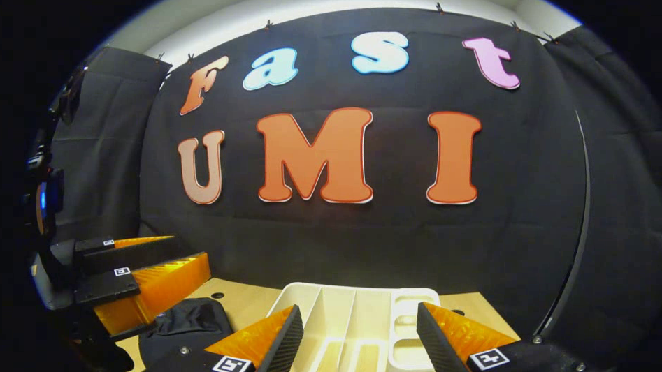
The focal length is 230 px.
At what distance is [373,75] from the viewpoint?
0.577 m

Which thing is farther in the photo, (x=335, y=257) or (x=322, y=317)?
(x=335, y=257)

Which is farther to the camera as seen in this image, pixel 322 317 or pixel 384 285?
pixel 384 285

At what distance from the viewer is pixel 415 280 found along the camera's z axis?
60.5 centimetres

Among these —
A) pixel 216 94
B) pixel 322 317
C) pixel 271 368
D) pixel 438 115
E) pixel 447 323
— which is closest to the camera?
pixel 271 368

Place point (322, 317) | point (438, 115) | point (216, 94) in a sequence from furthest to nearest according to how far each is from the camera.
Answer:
point (216, 94) → point (438, 115) → point (322, 317)

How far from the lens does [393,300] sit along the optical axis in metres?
0.352

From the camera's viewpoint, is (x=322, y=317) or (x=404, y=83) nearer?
(x=322, y=317)

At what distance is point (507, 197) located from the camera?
51.8 cm

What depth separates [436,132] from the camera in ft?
1.801

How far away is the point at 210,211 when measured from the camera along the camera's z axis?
0.738 m

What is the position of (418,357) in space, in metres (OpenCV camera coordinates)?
(0.121, 0.274, 0.210)

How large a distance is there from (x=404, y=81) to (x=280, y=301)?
71.1 cm

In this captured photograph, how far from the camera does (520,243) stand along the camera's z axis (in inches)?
20.03

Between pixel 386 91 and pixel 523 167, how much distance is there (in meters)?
0.487

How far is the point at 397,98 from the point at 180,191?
85.5 centimetres

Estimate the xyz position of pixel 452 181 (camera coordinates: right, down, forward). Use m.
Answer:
(0.330, -0.025, 0.549)

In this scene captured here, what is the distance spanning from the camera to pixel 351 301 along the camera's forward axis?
42.9 cm

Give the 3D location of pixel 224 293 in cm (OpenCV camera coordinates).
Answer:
(-41.5, 43.7, 68.5)

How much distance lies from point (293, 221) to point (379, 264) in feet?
0.989

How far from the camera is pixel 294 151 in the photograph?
2.067 ft

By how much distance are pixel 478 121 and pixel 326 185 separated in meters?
0.490

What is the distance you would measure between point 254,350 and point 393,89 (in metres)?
0.670
